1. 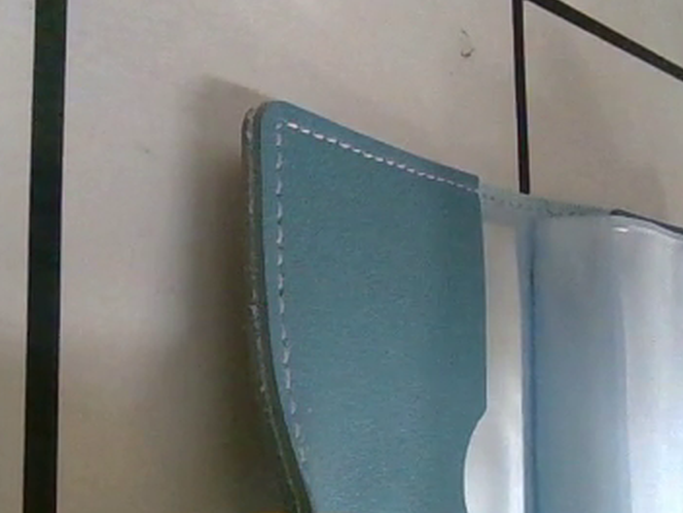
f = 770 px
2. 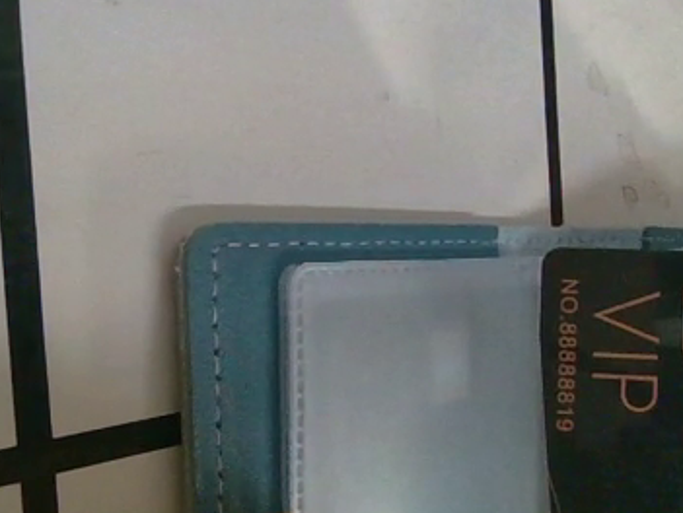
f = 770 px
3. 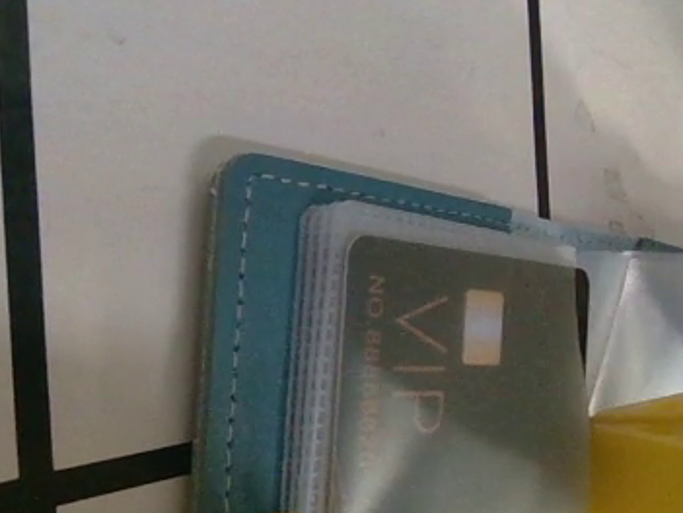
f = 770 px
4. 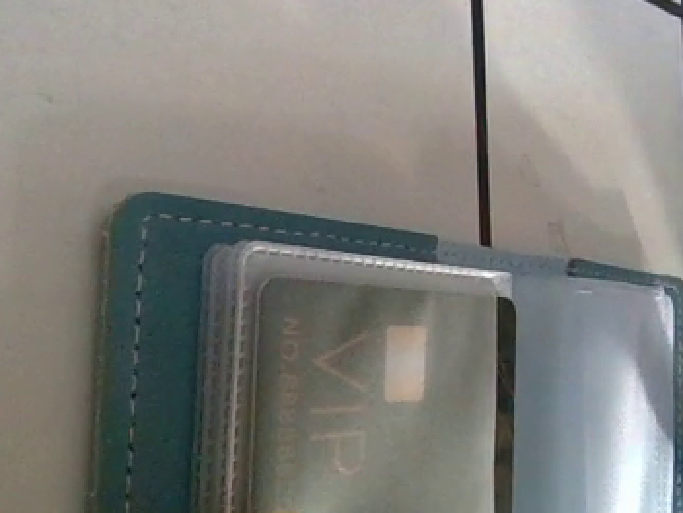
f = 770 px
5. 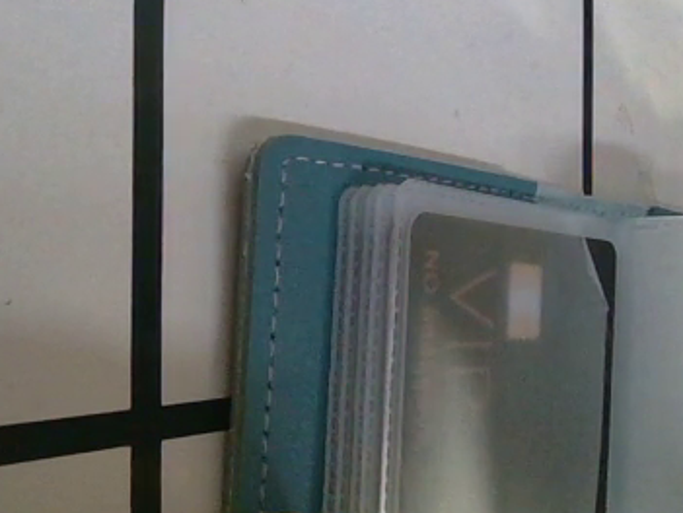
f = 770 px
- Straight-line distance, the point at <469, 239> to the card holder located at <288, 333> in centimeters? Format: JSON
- {"value_cm": 3.0}
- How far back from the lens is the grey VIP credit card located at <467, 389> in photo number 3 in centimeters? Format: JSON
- {"value_cm": 11.3}
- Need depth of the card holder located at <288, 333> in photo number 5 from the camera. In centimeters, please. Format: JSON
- {"value_cm": 9.1}
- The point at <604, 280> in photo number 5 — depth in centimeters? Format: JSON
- {"value_cm": 13.3}
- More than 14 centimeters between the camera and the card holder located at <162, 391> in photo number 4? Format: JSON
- {"value": false}
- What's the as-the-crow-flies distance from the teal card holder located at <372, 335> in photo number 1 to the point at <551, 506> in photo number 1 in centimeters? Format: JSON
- {"value_cm": 5.8}
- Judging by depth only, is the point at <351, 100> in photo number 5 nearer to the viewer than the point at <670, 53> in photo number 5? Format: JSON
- {"value": true}
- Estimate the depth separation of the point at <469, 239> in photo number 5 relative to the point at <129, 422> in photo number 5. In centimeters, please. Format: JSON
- {"value_cm": 2.2}
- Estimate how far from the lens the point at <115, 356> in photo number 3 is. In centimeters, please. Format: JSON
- {"value_cm": 8.8}
